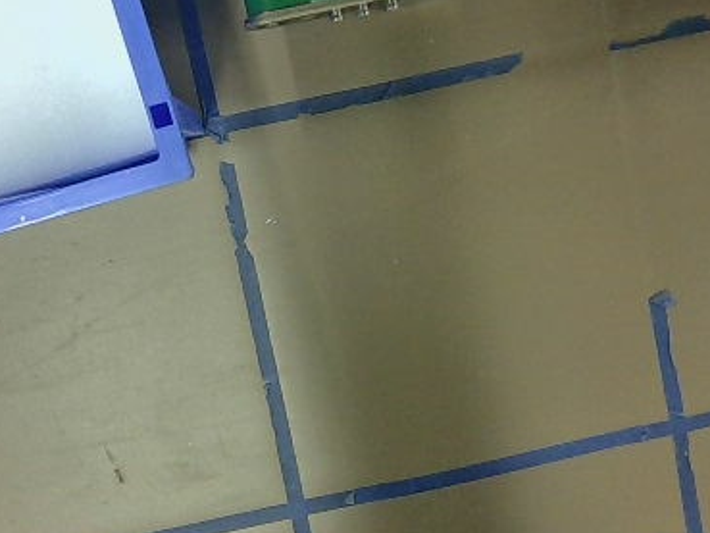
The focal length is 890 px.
Determine whether the spot at pixel <76, 37> is positioned farther from the camera than the brown paper table near <489, 320>. Return a boolean.

false

Tell me the distance between the camera and the spot at pixel <464, 518>. I need it in cm.

56.0 centimetres

Please give distance of the spot at pixel <464, 518> from the brown paper table near <489, 320>. I need it in cm.

12.5 centimetres

Give the depth of the spot at pixel <539, 93> relative to the camera. I need it in cm.

53.0 centimetres

Where along the depth axis is the spot at pixel <295, 187>, counting from the camera (cm)?

52.6 centimetres

From where this photo was taken, how far away is the spot at pixel <564, 281> (cm)?

54.6 centimetres

Is the spot at pixel <691, 478> less than 40 centimetres away from where the picture was taken? Return a boolean.

false

